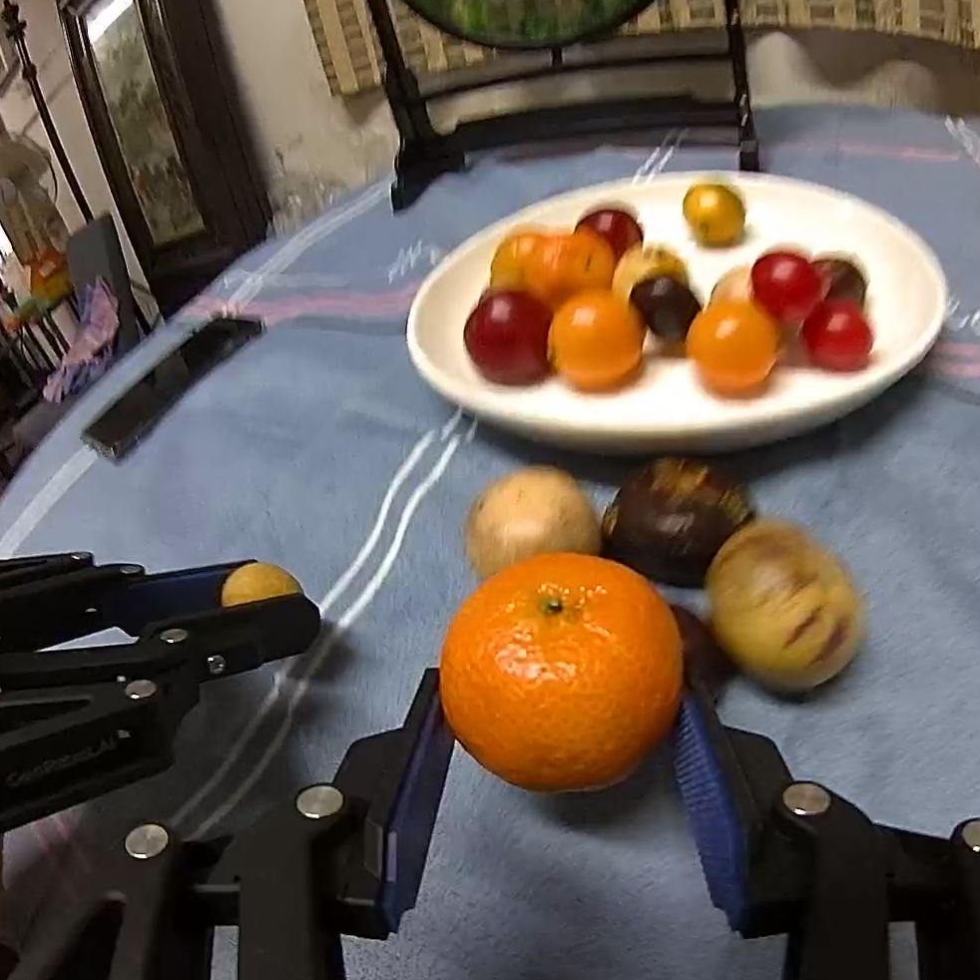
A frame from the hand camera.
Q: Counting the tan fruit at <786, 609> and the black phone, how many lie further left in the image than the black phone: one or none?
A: None.
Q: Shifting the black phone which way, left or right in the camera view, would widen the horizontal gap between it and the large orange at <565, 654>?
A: Left.
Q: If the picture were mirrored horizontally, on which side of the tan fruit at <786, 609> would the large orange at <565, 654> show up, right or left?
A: Right.
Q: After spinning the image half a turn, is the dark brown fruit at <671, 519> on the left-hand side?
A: Yes.
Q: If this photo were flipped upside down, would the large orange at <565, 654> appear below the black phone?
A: No.
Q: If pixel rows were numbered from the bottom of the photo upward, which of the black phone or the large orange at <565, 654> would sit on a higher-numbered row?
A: The black phone.
